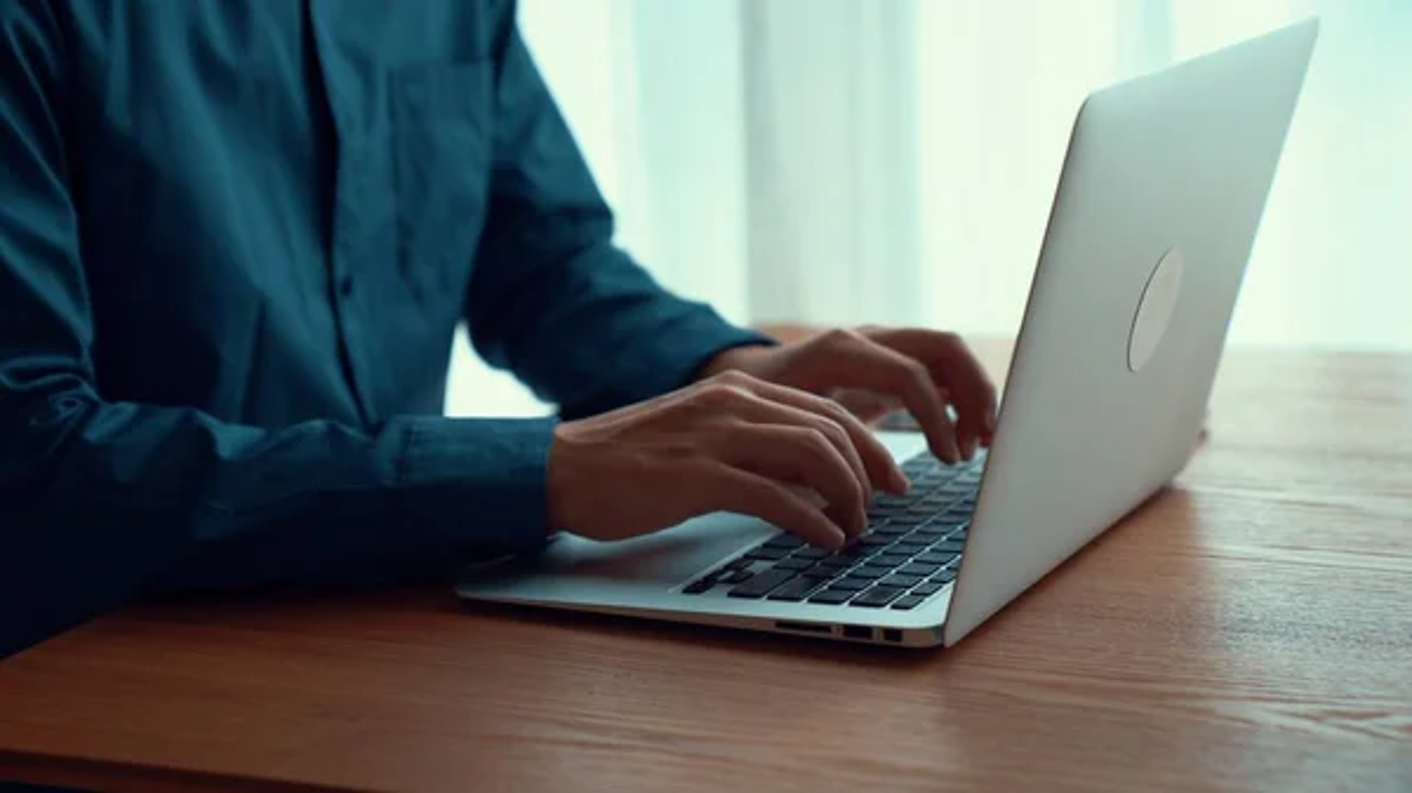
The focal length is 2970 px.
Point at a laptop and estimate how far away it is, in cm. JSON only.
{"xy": [1057, 394], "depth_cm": 136.2}
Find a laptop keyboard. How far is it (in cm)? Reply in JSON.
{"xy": [874, 556], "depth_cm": 145.5}
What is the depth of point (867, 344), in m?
1.64
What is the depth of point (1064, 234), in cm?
130.2
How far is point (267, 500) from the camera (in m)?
1.44
